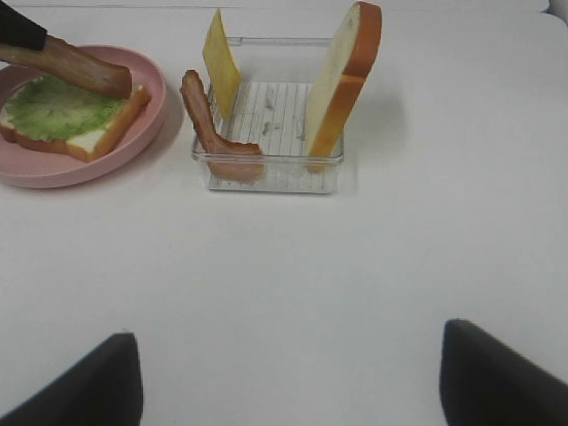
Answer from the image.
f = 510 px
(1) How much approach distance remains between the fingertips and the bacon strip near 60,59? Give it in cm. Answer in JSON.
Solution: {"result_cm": 39.4}
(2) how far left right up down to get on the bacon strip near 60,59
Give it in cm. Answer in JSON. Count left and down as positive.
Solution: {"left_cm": 19.3, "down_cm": -4.8}
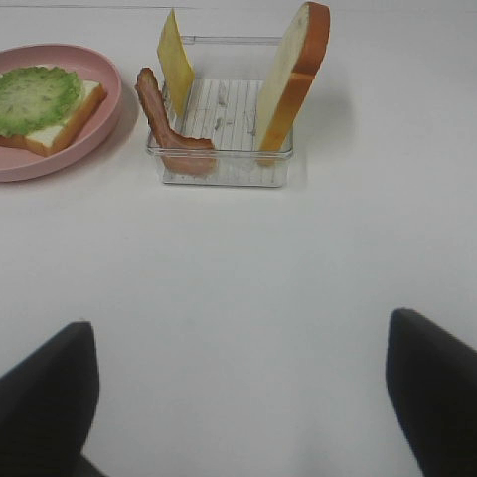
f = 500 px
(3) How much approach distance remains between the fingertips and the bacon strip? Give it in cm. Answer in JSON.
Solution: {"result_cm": 34.1}
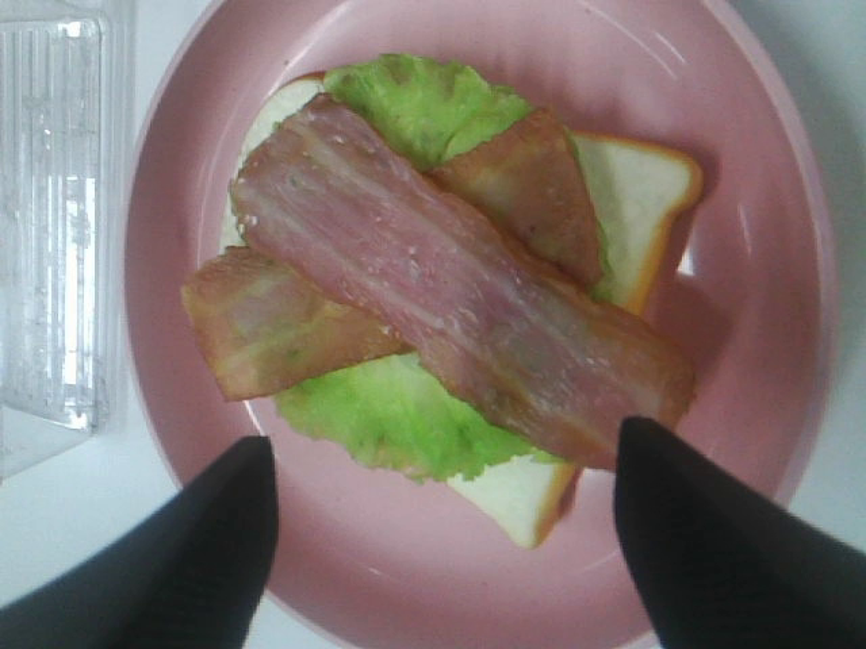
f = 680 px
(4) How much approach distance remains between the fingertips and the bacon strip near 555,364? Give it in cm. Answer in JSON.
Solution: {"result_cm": 3.6}
